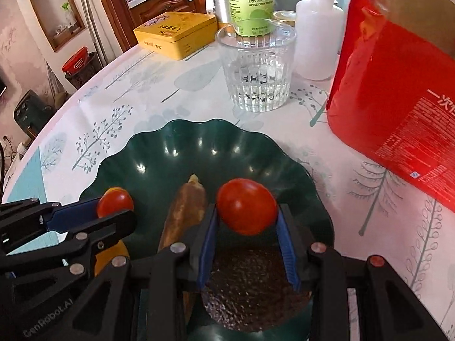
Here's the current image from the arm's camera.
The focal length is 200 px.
the bigger tomato @ (247, 207) est. width (inches): 1.2
distance between the long browned banana @ (189, 206) and the bigger tomato @ (247, 207) (inches): 1.6
